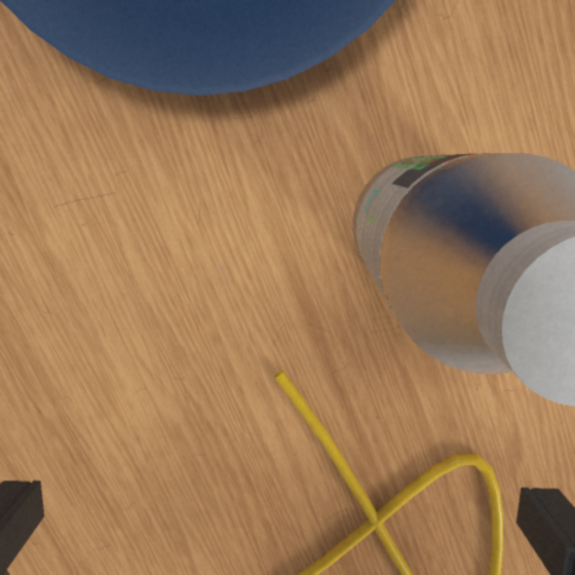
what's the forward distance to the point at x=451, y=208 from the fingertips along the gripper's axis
0.009 metres

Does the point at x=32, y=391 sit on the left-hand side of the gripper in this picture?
yes

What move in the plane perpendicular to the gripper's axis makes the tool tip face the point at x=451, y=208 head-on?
right: 0.037 metres and up: 0.065 metres

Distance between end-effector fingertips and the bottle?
0.068 metres

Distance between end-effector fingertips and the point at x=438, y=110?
0.158 metres

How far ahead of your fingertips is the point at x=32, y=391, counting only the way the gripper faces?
0.118 metres

